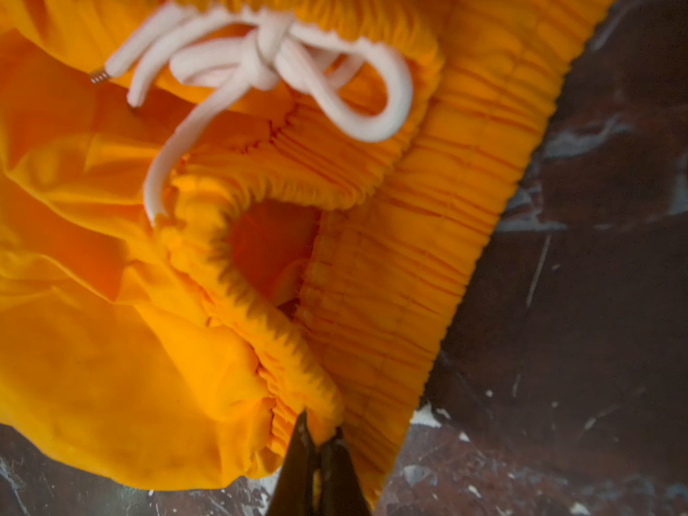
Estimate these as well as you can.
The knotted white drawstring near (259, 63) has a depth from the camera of 6.6 centimeters.
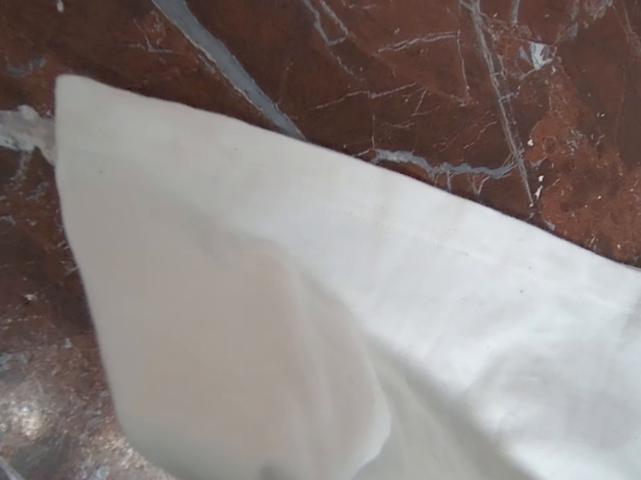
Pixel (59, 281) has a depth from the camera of 13.3 centimeters.
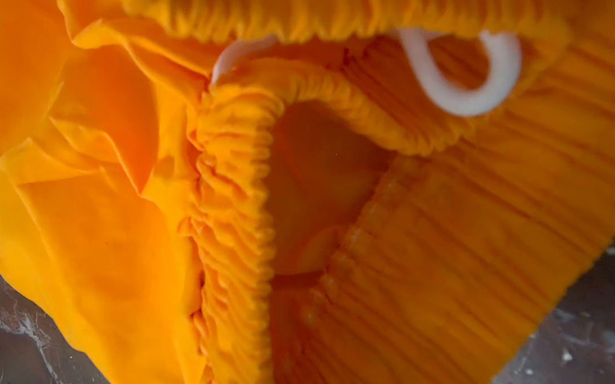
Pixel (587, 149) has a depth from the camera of 9.4 centimeters.
